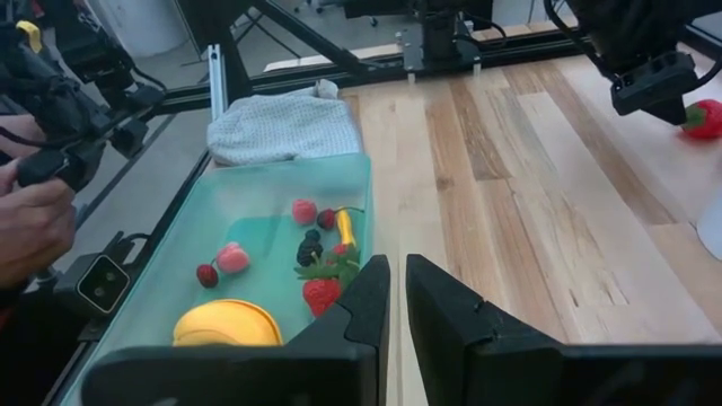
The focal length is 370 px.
(1) how far is the red strawberry at pixel (x=322, y=289) away from the gripper tips
Roughly is fine.
Solution: 16 cm
(2) how far is the container at pixel (x=239, y=202) away from the gripper tips
Roughly is fine.
Solution: 35 cm
